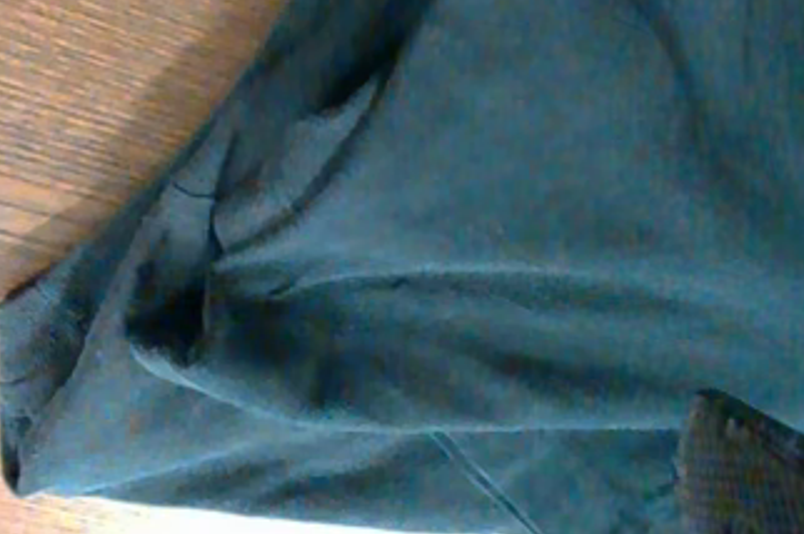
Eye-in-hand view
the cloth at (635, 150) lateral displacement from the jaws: Right 8 cm
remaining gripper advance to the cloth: 10 cm
